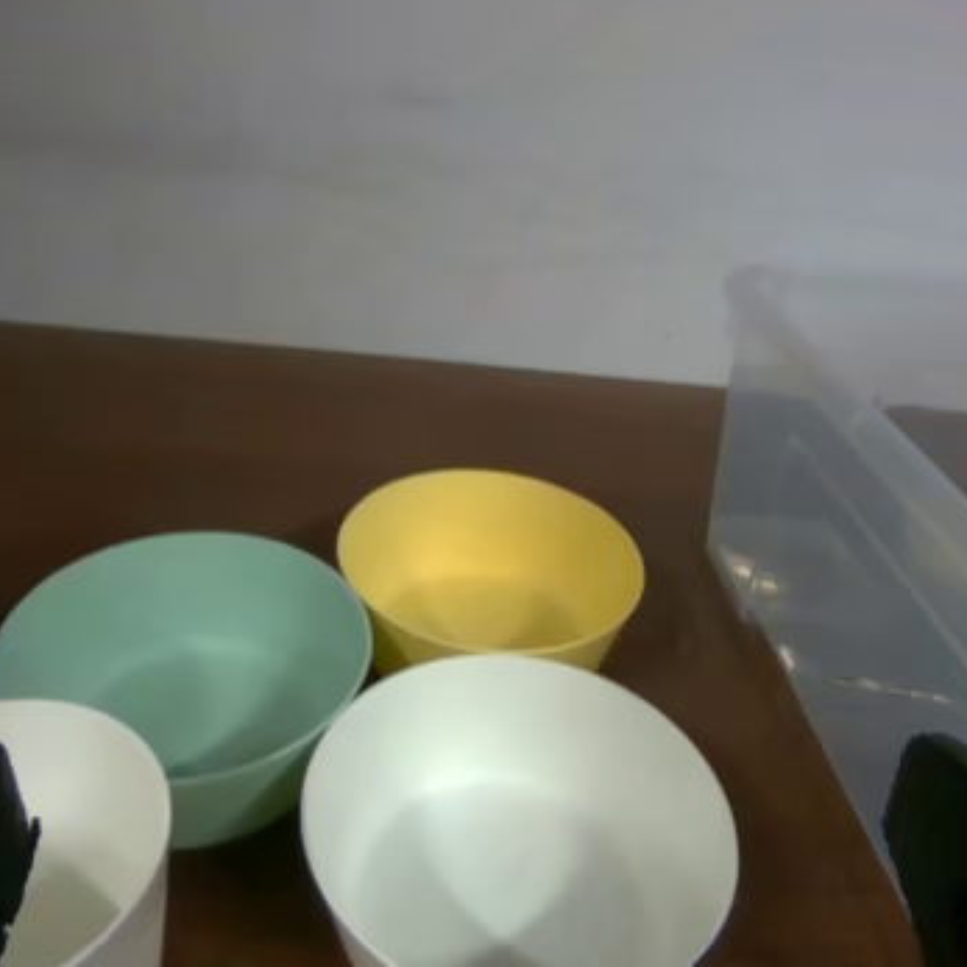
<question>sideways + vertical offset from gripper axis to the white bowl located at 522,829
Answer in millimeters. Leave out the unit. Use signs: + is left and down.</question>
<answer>(-18, 158)</answer>
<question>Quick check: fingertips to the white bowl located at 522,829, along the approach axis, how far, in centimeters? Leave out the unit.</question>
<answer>13.7</answer>
